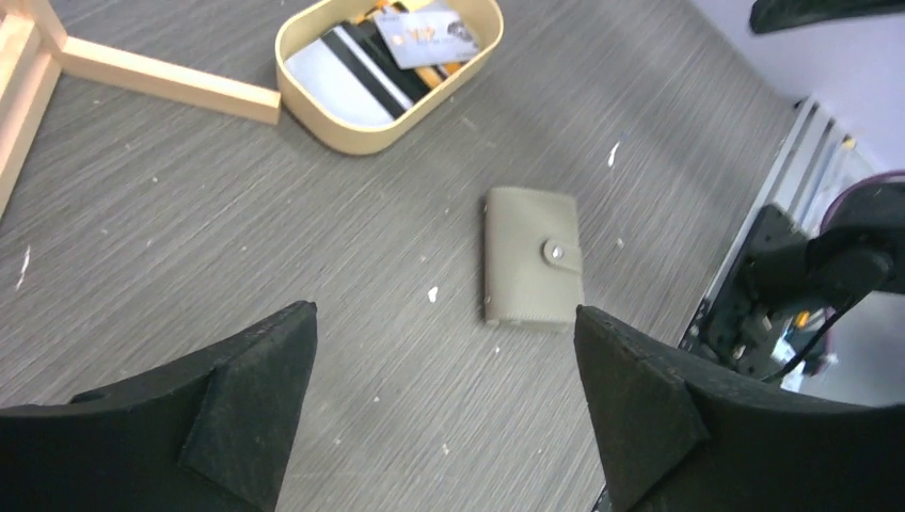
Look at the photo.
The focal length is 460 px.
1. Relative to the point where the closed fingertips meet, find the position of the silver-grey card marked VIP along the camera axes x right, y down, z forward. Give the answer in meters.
(-0.017, -0.201, 0.231)
